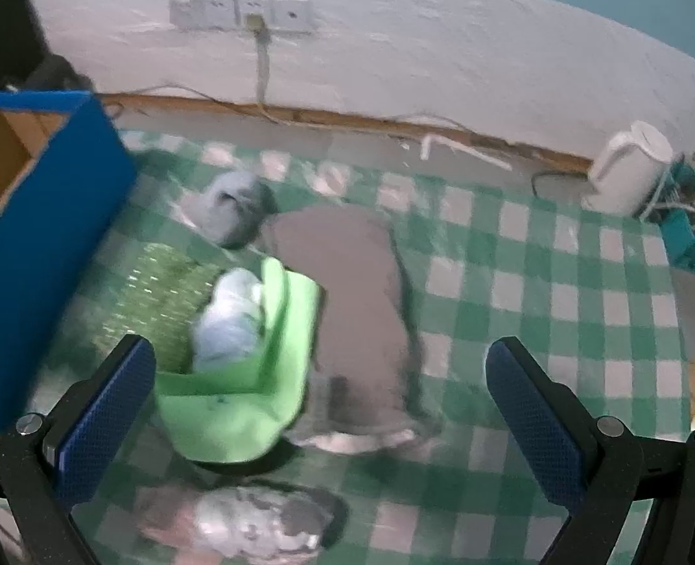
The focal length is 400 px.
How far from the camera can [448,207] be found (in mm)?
360

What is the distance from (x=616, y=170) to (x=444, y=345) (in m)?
0.684

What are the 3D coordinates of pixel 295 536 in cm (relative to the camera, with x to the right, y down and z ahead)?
(-2.7, 14.9, 19.9)

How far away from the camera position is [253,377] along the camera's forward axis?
10.15 inches

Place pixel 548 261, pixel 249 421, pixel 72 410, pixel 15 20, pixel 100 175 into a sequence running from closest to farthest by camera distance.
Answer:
pixel 72 410, pixel 249 421, pixel 100 175, pixel 548 261, pixel 15 20

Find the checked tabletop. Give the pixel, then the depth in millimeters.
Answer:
[533,263], 349 millimeters

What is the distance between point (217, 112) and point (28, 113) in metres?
0.709

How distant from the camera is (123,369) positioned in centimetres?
8.5

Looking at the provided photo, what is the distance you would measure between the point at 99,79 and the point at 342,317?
111.9 cm

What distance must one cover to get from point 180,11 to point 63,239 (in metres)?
0.735

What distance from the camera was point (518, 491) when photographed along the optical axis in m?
0.260

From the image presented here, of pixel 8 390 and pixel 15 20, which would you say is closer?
pixel 8 390

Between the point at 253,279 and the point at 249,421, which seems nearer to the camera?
the point at 249,421

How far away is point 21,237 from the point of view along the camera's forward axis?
225mm

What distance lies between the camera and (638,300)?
0.325 meters

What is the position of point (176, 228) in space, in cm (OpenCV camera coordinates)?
(-15.4, -4.6, 33.7)

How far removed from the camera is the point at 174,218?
1.116ft

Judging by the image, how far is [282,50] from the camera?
2.555ft
